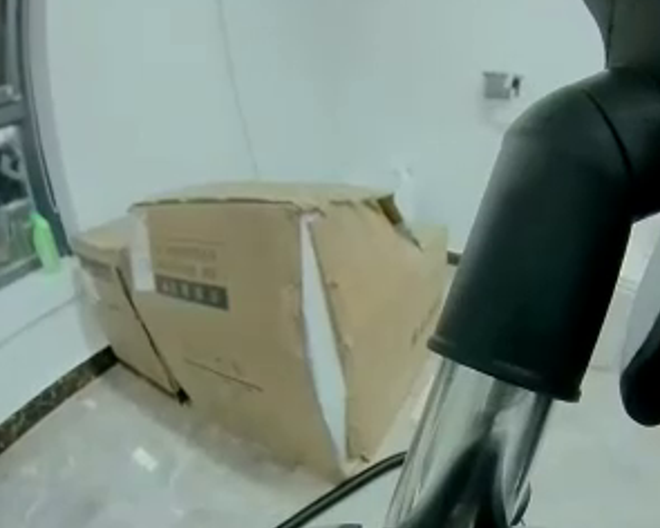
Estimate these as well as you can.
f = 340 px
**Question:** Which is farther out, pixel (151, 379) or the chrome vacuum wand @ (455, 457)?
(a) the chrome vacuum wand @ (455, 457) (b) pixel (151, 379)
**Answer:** b

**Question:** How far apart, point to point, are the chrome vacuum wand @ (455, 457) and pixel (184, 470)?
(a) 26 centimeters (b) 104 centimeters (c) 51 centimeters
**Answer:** b

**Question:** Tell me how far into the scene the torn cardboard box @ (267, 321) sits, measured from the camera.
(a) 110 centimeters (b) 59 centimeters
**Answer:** b

